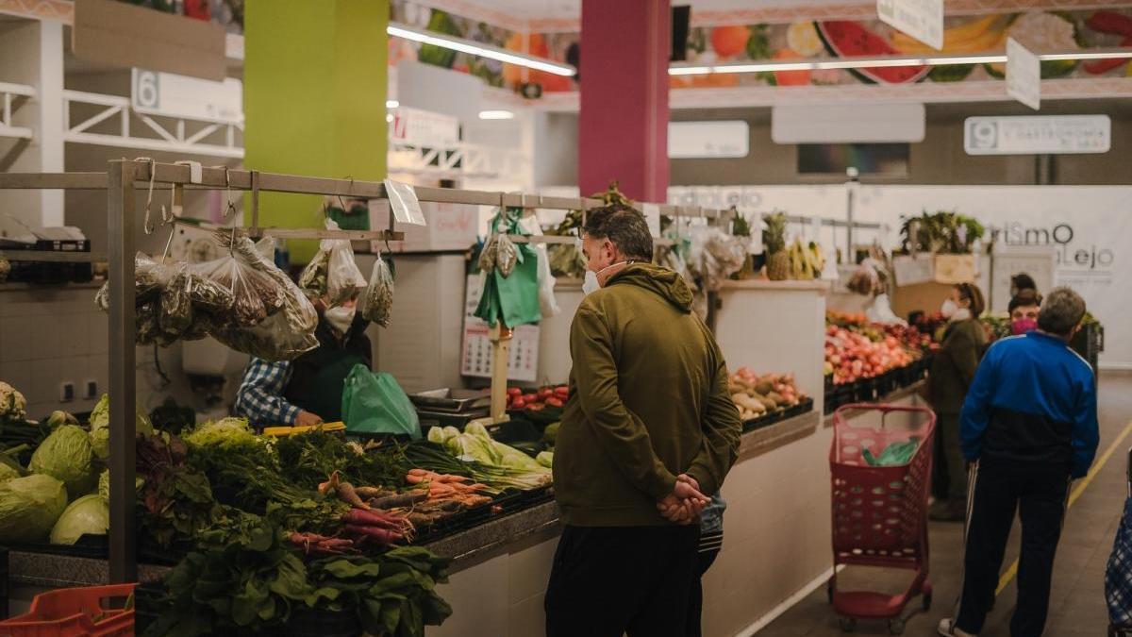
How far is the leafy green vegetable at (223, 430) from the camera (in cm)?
430.5
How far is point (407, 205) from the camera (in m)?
4.332
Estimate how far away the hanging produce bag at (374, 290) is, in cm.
462.5
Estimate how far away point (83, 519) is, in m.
3.590
